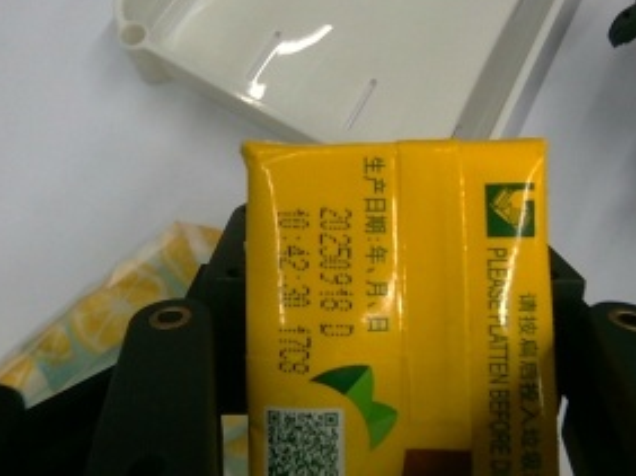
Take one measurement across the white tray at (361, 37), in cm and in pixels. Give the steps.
True size ≈ 25.3 cm
Edges: (120, 38), (558, 38)
Apparent size = 558 - 120 = 438 px
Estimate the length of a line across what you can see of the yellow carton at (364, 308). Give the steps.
True size ≈ 4.3 cm
Edges: (248, 310), (550, 307)
Apparent size = √((550 - 248)² + (310 - 307)²) = 302 px
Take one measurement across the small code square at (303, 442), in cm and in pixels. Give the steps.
True size ≈ 1.0 cm
Edges: (267, 442), (341, 442)
Apparent size = 341 - 267 = 74 px
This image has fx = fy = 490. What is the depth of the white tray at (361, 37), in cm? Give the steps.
Depth = focal length × true size / apparent size = 490 × 25.3 / 438 = 28.3 cm
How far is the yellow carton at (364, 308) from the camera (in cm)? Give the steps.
Depth = focal length × true size / apparent size = 490 × 4.3 / 302 = 7.0 cm
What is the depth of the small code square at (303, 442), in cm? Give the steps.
Depth = focal length × true size / apparent size = 490 × 1.0 / 74 = 6.6 cm
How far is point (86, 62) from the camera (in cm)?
28.0
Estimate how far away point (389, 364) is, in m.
0.069
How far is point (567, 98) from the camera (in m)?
0.288
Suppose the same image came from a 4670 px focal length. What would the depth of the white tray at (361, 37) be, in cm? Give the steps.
Depth = focal length × true size / apparent size = 4670 × 25.3 / 438 = 269.8 cm
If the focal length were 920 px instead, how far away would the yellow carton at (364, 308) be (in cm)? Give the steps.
Depth = focal length × true size / apparent size = 920 × 4.3 / 302 = 13.1 cm
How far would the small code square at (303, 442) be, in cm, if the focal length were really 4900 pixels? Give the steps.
Depth = focal length × true size / apparent size = 4900 × 1.0 / 74 = 66.2 cm
